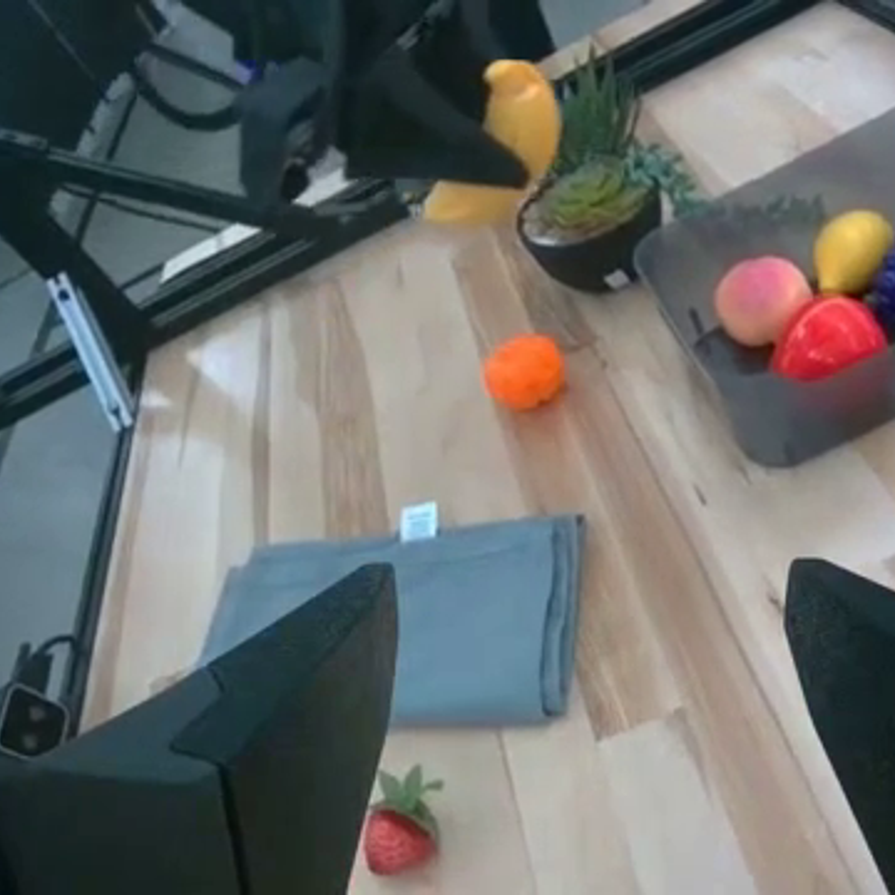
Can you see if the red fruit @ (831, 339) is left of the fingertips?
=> Nope.
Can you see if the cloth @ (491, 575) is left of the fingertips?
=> Yep.
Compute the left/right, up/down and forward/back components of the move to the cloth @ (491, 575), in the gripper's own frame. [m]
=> 0.027 m to the left / 0.162 m down / 0.293 m forward.
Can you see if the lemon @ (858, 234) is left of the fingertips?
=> Nope.
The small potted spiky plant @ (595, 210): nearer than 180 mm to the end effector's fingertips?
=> Nope.
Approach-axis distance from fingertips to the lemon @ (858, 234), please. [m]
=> Roughly 0.369 m.
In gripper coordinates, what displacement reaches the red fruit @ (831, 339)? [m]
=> 0.144 m to the right / 0.032 m down / 0.299 m forward.
